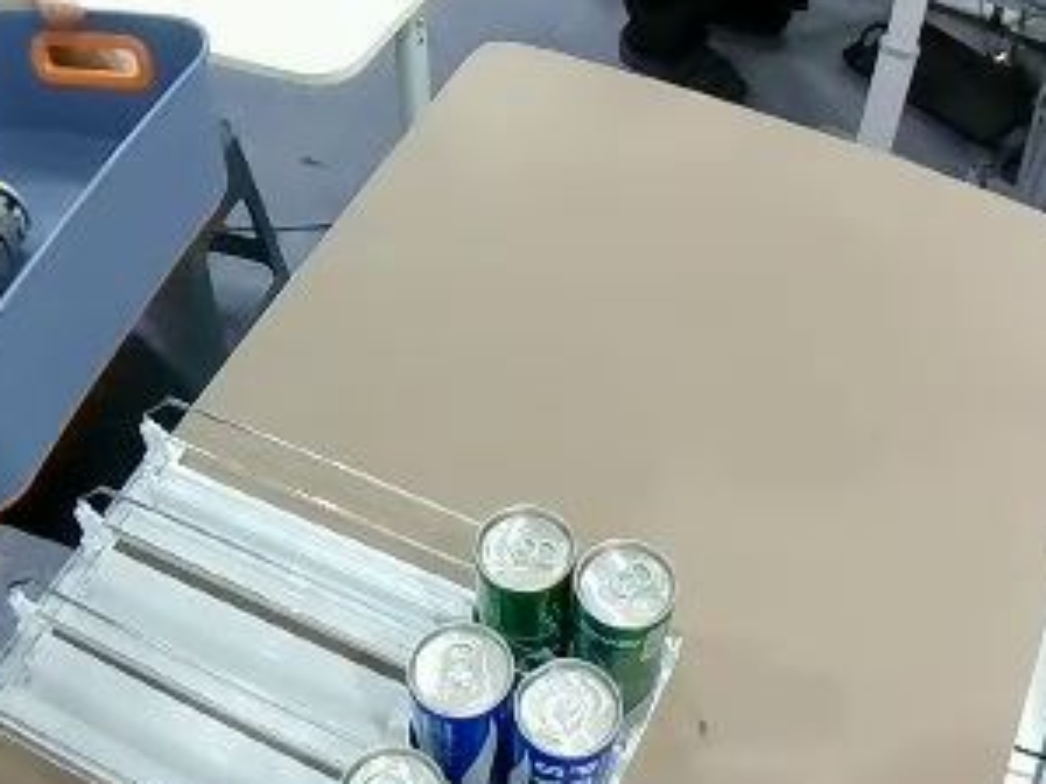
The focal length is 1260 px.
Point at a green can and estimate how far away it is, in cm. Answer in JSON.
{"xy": [627, 586], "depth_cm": 62.3}
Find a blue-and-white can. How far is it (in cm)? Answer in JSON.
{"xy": [463, 666], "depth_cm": 60.3}
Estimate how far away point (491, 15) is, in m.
2.634
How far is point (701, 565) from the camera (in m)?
0.796
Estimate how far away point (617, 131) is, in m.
1.023
